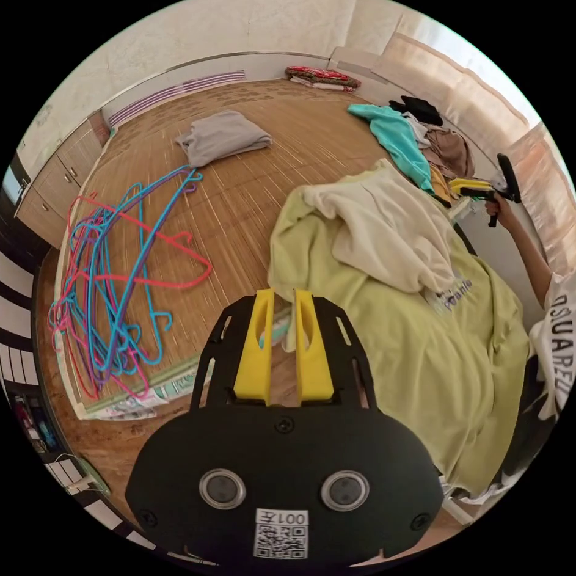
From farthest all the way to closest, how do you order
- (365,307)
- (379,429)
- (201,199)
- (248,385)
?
(201,199)
(365,307)
(248,385)
(379,429)

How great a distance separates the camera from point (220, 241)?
0.278 m

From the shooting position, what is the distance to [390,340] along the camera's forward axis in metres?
0.207

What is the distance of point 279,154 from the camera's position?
374mm

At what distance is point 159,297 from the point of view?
239 millimetres

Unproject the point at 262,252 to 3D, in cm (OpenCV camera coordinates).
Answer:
(-4.2, -5.8, 27.5)

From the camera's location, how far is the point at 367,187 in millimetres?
295

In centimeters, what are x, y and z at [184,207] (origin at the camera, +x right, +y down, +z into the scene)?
(-21.4, -16.7, 29.9)

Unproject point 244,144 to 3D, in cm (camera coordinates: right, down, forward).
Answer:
(-11.0, -36.5, 34.2)

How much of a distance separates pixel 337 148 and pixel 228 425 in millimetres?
628

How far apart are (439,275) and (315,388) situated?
342 mm

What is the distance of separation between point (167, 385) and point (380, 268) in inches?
14.48

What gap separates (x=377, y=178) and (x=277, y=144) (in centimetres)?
29.4

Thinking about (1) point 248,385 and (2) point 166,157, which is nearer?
(1) point 248,385

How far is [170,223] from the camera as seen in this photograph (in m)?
0.286

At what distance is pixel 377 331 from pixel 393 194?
0.977 ft

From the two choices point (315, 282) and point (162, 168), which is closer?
point (315, 282)

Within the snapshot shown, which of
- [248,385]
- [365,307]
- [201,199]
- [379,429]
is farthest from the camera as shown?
[201,199]

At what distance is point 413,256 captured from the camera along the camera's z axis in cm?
22.2

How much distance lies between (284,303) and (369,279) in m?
0.131

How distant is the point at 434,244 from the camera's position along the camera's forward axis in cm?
27.1

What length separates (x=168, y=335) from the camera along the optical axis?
0.223 meters
